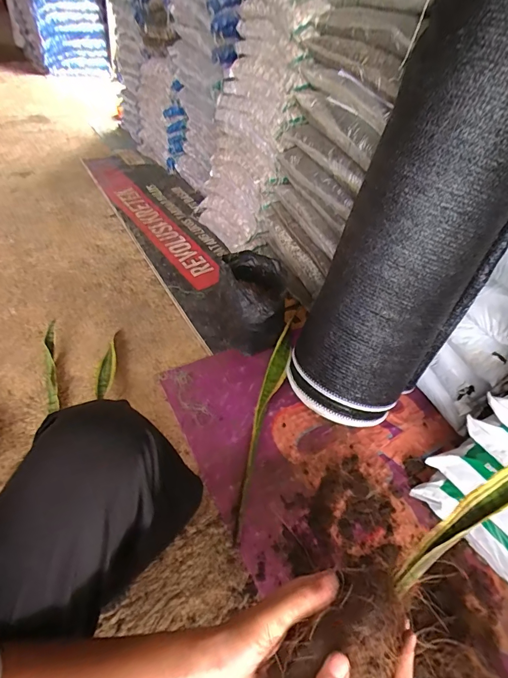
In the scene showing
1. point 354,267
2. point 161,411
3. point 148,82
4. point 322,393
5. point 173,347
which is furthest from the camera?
point 148,82

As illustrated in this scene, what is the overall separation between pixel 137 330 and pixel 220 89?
0.731m

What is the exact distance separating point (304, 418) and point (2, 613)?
2.224ft

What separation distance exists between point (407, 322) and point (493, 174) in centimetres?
26.3

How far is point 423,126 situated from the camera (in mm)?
589

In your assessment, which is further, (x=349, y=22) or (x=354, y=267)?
(x=349, y=22)

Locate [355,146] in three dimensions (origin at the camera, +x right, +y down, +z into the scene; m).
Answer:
(0.219, -0.417, 0.821)

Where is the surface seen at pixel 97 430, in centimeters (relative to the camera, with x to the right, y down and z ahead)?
(-14.2, 8.3, 34.4)

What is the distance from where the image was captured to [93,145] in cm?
168.8

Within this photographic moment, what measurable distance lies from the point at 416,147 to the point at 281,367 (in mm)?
563

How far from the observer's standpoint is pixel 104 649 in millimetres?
295

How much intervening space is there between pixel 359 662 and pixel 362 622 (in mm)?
22

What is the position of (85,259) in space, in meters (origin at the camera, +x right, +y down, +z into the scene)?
(-0.528, -0.250, 1.191)

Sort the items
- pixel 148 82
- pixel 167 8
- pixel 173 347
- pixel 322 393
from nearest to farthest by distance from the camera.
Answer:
pixel 322 393
pixel 173 347
pixel 167 8
pixel 148 82

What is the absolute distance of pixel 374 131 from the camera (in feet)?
2.566

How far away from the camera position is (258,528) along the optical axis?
2.390ft

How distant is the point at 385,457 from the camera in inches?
33.58

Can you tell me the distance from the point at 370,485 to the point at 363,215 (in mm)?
545

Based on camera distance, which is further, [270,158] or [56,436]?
[270,158]

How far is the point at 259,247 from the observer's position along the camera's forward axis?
4.033 feet

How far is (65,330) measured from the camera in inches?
38.97

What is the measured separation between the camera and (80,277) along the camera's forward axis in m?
1.140

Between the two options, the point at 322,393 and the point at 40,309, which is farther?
the point at 40,309
